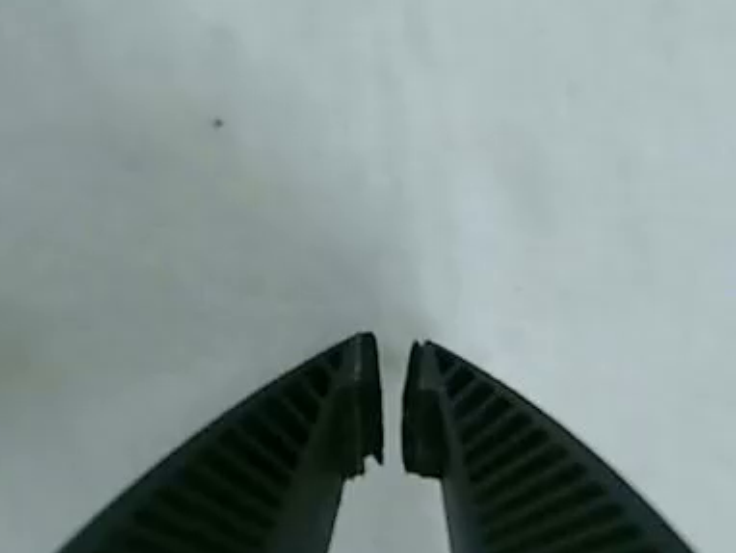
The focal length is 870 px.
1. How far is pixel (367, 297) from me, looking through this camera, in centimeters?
13.0 cm
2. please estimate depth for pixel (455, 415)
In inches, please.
4.3 in
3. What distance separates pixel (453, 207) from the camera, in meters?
0.125 m
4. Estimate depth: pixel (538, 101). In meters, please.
0.119 m
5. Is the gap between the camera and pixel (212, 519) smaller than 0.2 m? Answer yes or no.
yes
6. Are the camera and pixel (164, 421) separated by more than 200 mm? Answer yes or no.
no
